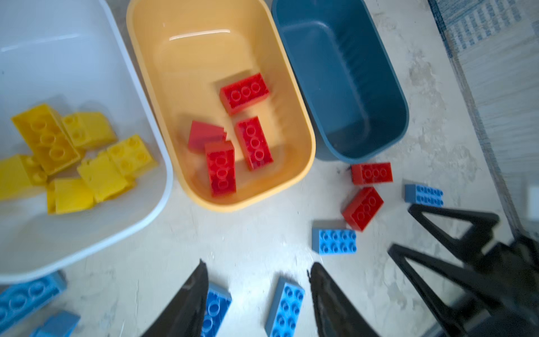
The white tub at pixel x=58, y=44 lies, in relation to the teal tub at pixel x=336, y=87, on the left side of it in the image.
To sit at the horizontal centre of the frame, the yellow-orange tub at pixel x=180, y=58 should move right.
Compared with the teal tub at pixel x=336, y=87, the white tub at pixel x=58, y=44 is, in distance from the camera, closer.
